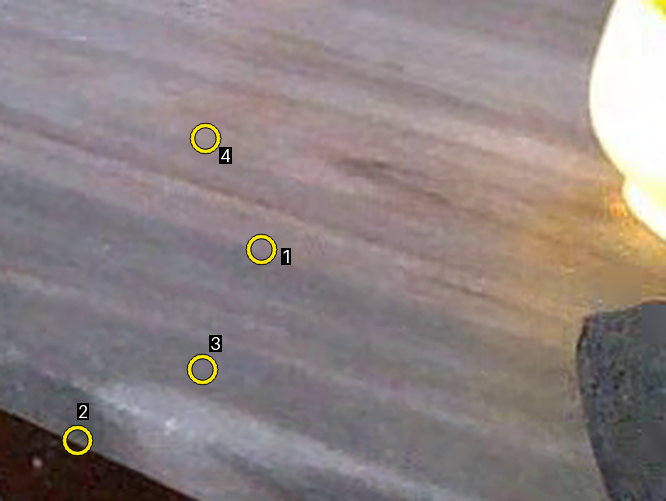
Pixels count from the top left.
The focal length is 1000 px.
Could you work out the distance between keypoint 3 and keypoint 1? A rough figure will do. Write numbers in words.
forty-eight millimetres
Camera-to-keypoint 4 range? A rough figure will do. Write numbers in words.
two hundred sixty-one millimetres
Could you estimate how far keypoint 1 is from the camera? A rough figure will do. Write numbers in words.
two hundred twenty-three millimetres
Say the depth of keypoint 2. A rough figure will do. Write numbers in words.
one hundred seventy-eight millimetres
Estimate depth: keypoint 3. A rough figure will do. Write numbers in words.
one hundred eighty-two millimetres
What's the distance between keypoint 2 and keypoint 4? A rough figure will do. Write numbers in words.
one hundred six millimetres
